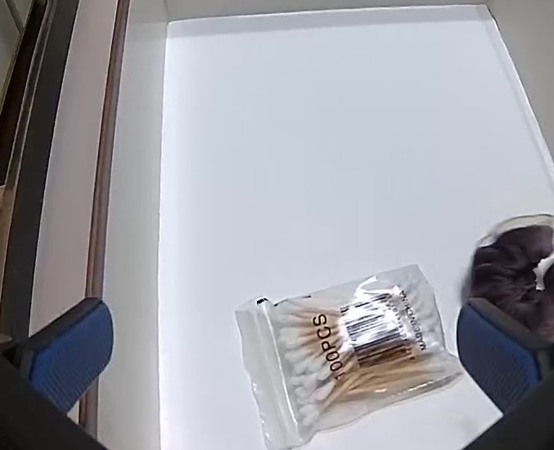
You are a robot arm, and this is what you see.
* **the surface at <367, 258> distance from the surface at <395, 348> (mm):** 64
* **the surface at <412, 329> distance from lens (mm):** 280
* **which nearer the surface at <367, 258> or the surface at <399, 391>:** surface at <399, 391>
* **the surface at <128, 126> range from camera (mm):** 263
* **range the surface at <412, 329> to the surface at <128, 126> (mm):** 160
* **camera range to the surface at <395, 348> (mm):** 274
